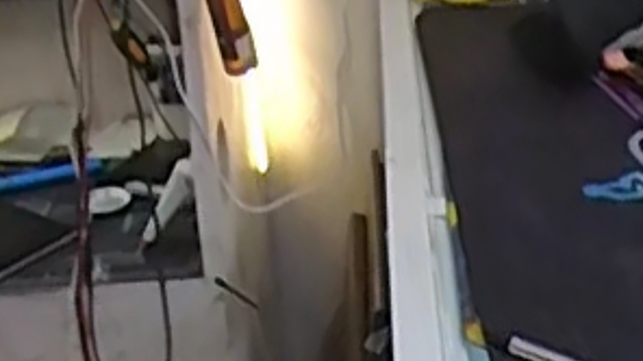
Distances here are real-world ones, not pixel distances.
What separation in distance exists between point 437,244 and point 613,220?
4.27 inches

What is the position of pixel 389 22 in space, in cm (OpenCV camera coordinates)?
(6.3, -14.5, 111.4)

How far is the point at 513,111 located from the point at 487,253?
21.6 cm

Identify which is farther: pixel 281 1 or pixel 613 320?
pixel 281 1

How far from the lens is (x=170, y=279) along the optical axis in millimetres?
1330

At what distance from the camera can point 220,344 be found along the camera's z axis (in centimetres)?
134.5

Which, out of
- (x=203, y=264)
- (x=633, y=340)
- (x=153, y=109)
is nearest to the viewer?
(x=633, y=340)

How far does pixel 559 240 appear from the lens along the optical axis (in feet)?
2.346

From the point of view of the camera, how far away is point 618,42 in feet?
3.134

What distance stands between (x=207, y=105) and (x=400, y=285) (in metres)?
0.646

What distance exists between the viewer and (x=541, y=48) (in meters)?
0.962

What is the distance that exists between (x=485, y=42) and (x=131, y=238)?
586 mm

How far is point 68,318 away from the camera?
1.343 metres

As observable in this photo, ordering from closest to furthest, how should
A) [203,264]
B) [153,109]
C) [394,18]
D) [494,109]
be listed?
[494,109], [394,18], [203,264], [153,109]

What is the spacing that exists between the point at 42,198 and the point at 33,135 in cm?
10.3

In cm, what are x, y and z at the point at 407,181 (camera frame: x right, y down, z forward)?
(5.7, 0.1, 80.0)

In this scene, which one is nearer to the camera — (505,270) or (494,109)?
(505,270)

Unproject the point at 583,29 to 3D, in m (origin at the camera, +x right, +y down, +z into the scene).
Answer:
(0.206, -0.119, 0.956)

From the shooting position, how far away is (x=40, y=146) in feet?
5.336

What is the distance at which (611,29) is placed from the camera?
37.85 inches

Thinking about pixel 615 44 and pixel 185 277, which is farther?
pixel 185 277

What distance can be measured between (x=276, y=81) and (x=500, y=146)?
0.985m

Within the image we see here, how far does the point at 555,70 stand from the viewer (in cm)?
94.5
